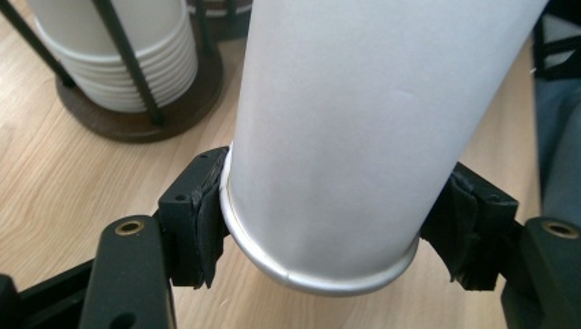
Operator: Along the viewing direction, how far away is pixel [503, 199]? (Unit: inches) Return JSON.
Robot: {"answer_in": 2.9}
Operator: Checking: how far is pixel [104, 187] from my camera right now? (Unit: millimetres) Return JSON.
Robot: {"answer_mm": 177}
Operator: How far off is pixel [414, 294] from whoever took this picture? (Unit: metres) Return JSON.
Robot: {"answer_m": 0.173}
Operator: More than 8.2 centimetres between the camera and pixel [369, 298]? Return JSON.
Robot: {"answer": true}
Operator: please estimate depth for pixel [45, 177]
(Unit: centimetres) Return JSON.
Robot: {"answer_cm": 17.5}
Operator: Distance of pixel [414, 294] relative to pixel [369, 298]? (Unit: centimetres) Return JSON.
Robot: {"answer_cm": 2.8}
